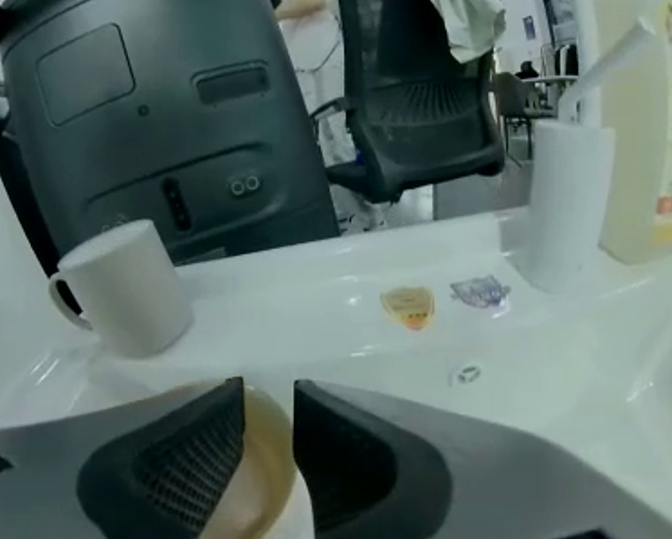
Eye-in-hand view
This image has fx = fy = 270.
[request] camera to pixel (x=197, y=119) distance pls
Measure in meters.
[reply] 0.347 meters
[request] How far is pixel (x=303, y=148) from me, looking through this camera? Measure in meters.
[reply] 0.468 meters
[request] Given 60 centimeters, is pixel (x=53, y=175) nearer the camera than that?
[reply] Yes
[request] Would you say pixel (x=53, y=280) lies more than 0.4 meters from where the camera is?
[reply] No
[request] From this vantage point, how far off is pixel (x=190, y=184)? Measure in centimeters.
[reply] 38.1 centimeters
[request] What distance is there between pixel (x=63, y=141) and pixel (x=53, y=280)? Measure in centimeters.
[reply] 30.7 centimeters
